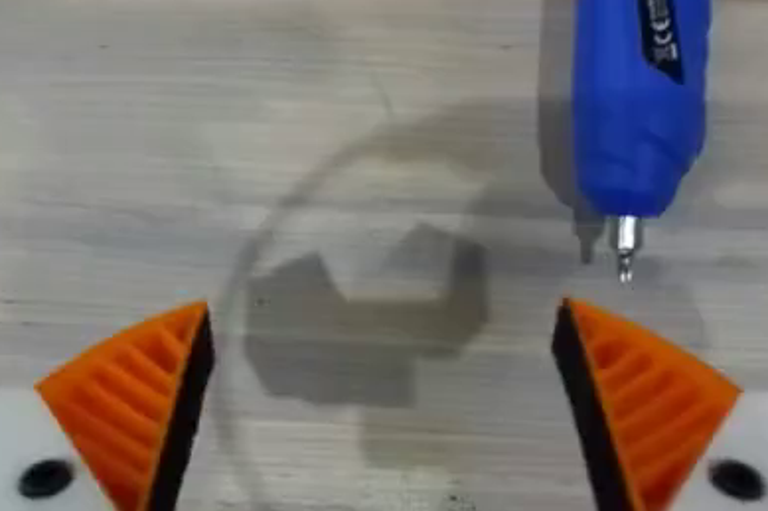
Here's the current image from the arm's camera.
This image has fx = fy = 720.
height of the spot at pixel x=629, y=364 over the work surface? 18.0cm
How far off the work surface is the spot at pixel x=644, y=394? 18.6cm
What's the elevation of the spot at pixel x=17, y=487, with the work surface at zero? 21.5cm
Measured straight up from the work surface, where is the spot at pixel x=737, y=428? 20.0cm
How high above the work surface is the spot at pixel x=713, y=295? 0.0cm
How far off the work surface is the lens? 29.9cm
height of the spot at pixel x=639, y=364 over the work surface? 17.9cm
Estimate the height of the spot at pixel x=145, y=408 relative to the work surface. 19.2cm
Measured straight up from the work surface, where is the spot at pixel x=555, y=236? 0.0cm
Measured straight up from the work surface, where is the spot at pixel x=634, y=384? 18.5cm
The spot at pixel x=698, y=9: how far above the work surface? 3.9cm
